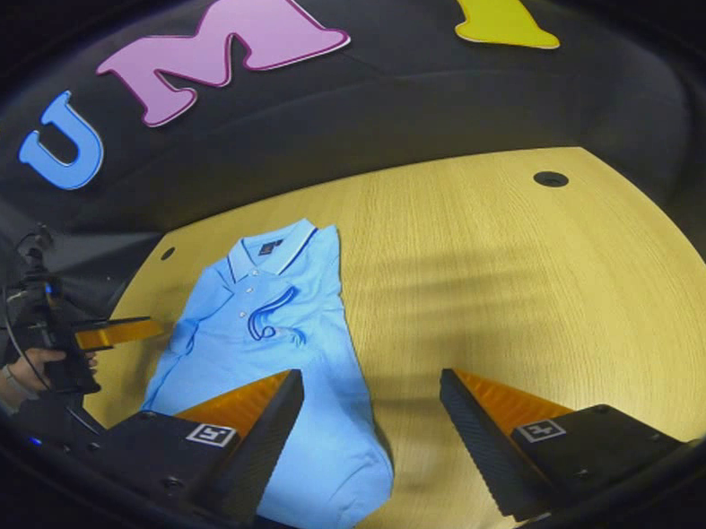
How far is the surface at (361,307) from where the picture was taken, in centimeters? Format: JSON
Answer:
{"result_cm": 33.4}
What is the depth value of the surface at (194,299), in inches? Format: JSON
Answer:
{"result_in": 17.6}
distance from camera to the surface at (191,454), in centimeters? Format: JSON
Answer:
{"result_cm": 5.5}
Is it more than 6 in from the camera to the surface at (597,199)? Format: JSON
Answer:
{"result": true}
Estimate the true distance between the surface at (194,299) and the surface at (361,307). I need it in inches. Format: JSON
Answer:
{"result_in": 12.3}
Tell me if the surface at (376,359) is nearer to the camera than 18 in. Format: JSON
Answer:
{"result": true}
